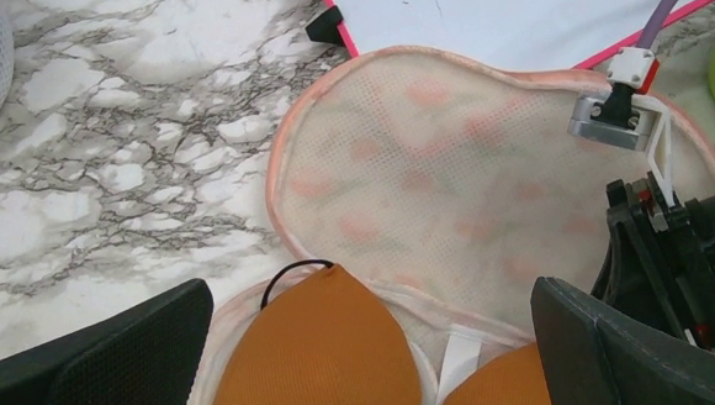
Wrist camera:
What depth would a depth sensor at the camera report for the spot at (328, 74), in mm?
385 millimeters
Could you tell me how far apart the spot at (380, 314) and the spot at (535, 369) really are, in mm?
102 millimeters
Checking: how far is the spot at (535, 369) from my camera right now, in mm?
318 millimeters
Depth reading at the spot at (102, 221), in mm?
384 millimeters
